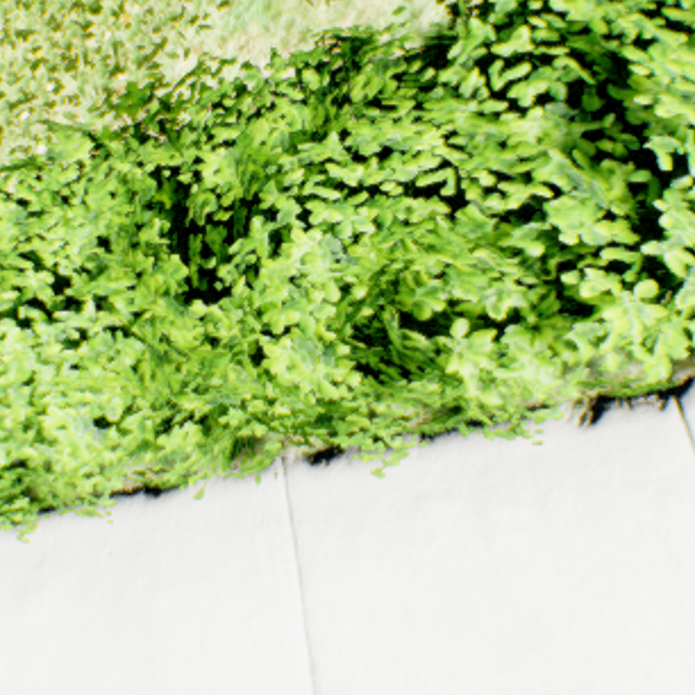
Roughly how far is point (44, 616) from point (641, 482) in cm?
306

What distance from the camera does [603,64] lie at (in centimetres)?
190

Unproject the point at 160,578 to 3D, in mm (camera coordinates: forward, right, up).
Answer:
(3843, -974, -1133)

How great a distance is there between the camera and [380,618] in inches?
136

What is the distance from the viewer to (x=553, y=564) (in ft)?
10.7

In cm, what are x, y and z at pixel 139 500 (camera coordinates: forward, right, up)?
(398, -113, -79)

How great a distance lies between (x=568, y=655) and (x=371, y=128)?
2255 millimetres

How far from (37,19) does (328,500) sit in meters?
4.48

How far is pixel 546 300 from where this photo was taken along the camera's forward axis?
1.90 meters

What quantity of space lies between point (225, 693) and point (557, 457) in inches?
73.3

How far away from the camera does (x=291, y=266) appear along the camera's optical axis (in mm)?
1916

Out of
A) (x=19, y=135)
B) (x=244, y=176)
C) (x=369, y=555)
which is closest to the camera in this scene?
(x=244, y=176)

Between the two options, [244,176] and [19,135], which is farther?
[19,135]

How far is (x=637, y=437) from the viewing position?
3.24m

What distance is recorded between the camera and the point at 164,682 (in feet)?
12.2

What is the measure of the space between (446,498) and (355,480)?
43 cm

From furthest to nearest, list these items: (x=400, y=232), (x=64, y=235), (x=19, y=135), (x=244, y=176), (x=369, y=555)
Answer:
(x=19, y=135) → (x=369, y=555) → (x=64, y=235) → (x=244, y=176) → (x=400, y=232)

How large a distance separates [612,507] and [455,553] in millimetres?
676

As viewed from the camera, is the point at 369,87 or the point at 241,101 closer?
the point at 369,87

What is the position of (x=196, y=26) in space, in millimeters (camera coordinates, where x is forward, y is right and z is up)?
(4735, -1067, 2265)

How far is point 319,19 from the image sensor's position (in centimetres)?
438

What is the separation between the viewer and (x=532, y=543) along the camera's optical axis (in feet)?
10.8

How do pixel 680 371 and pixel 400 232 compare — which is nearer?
pixel 400 232
